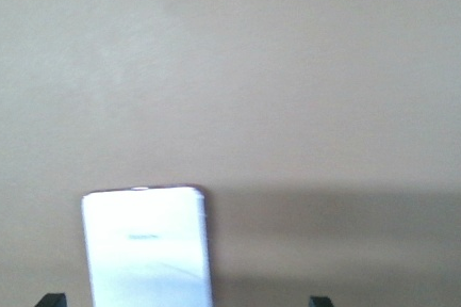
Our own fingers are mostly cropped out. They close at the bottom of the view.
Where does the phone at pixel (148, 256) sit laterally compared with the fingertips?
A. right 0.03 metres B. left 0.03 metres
B
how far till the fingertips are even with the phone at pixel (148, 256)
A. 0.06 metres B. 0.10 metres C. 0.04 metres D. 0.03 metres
B
